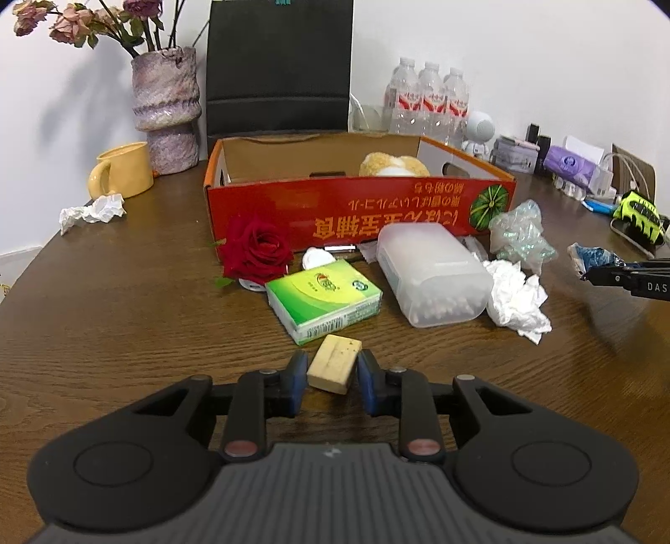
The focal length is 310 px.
> How far from the camera would you say the shiny plastic bag at (x=521, y=237) is? In metres, please. Roughly is fine. Just the number.
0.26
> What's the range from the camera to the plush toy at (x=394, y=164)? In metres, please. Roughly is fine. Just the number.
0.36
> which of the white tissue wad at (x=517, y=299) and the red cardboard box at (x=360, y=209) does the camera see from farther away
red cardboard box
